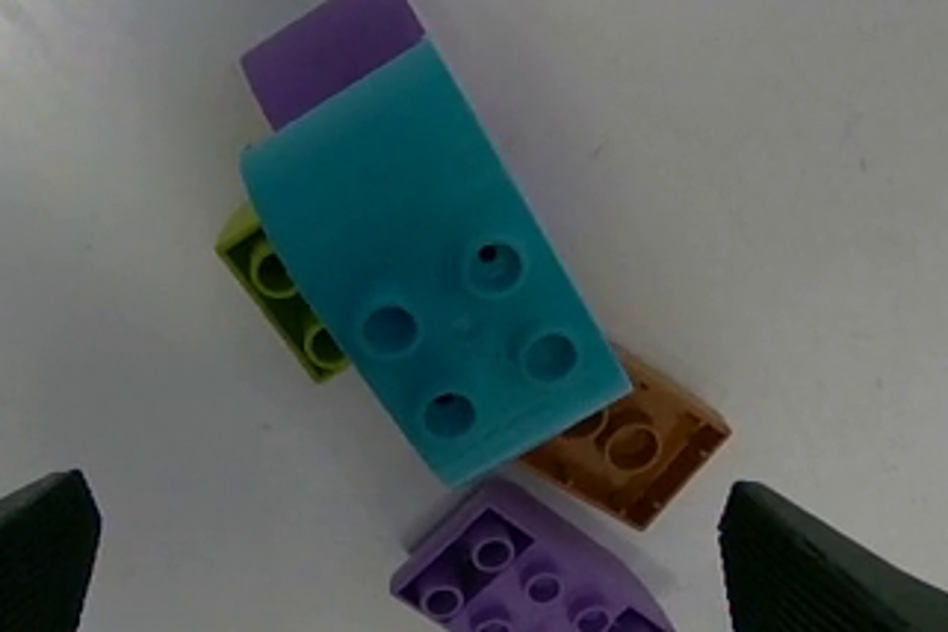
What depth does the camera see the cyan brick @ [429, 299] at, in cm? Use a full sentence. In camera coordinates, the cyan brick @ [429, 299] has a depth of 15.3cm.
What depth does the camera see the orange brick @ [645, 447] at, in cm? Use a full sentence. In camera coordinates, the orange brick @ [645, 447] has a depth of 25.7cm.
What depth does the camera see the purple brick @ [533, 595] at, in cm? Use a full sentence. In camera coordinates, the purple brick @ [533, 595] has a depth of 25.5cm.
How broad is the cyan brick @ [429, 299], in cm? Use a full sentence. From the image, the width of the cyan brick @ [429, 299] is estimated at 3.0cm.
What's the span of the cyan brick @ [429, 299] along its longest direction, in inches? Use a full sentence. At full length, the cyan brick @ [429, 299] measures close to 2.2in.
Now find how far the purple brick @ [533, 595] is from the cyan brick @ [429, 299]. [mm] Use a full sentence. Measured point to point, the cyan brick @ [429, 299] and the purple brick @ [533, 595] are 120mm apart.
